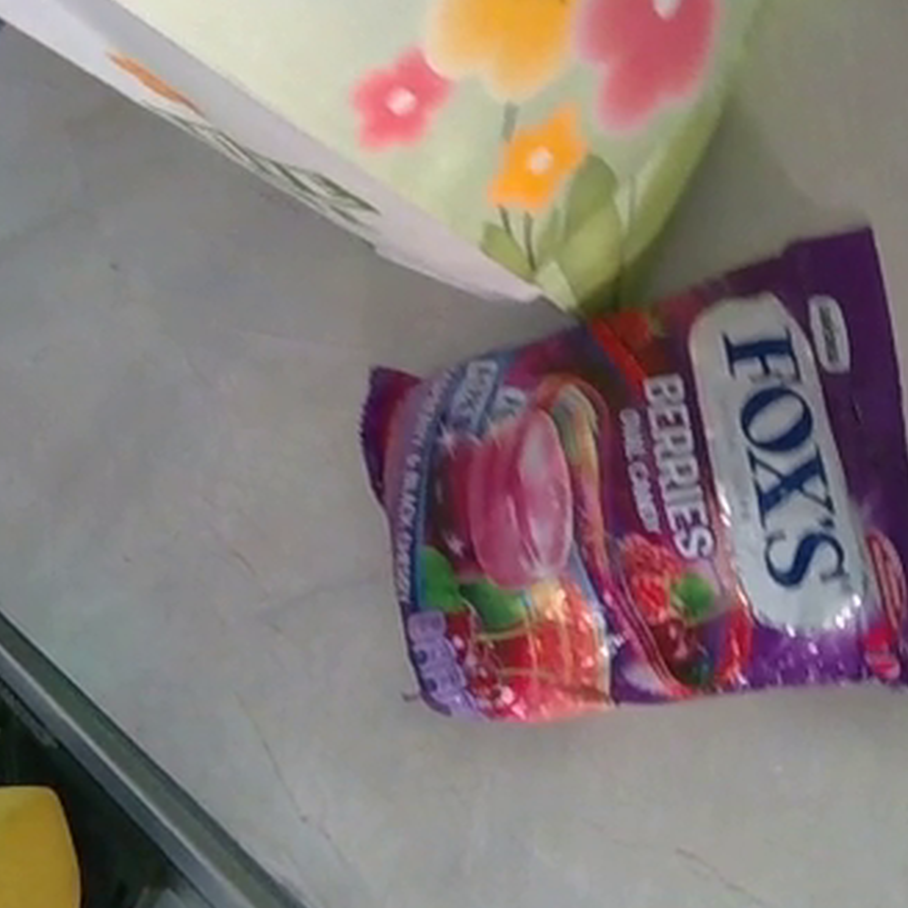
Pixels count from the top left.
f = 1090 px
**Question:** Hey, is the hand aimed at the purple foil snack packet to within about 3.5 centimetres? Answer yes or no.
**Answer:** no

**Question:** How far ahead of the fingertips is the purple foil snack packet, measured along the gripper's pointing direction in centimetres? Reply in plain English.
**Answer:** To be level with the purple foil snack packet, the gripper must still advance 18.5 centimetres.

